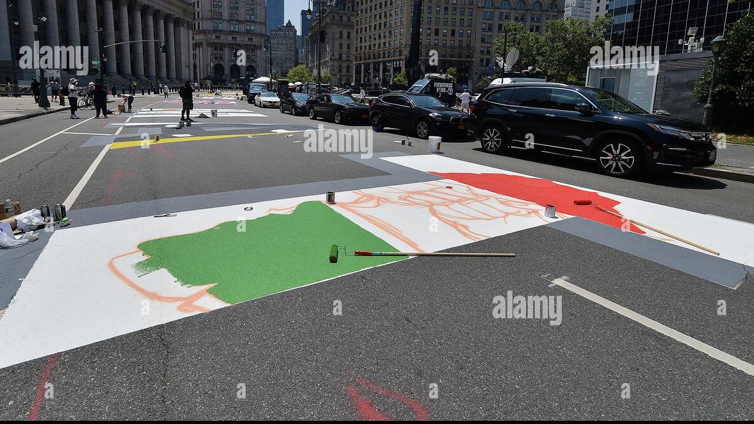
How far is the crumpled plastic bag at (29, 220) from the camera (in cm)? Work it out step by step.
Edges: (16, 227), (43, 217)
Physical span ≈ 34.8 cm
Span in pixels = sqrt((43 - 16)^2 + (227 - 217)^2) = 29 px
Focal length ≈ 420 px
Depth = focal length * physical span / span in pixels = 420 * 34.8 / 29 = 504.0 cm
